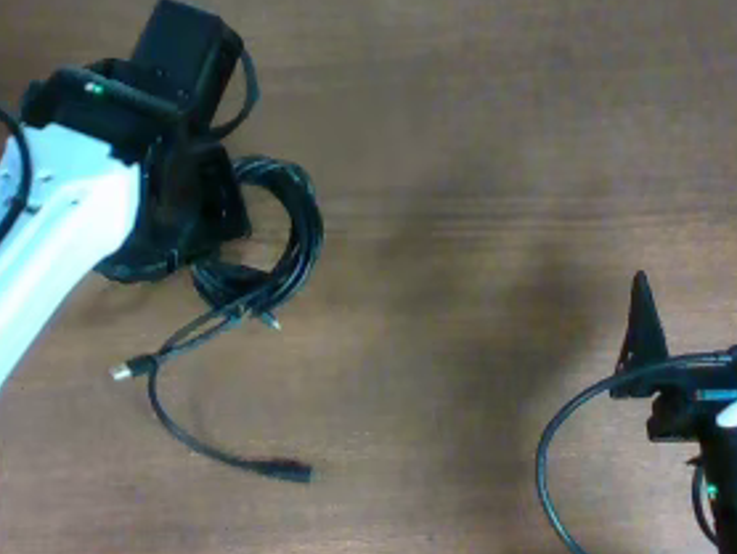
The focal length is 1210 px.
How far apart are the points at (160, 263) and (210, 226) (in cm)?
4.0
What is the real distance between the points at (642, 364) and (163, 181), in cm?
30.6
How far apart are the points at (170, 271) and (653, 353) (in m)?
0.303
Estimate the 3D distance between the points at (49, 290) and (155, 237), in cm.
19.0
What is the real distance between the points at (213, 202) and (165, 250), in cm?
4.5
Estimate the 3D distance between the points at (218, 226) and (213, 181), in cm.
3.0
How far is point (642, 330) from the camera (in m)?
0.723
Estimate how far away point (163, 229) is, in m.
0.715
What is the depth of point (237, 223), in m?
0.770
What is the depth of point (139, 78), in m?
0.667
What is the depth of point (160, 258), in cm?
77.0
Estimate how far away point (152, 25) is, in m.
0.673
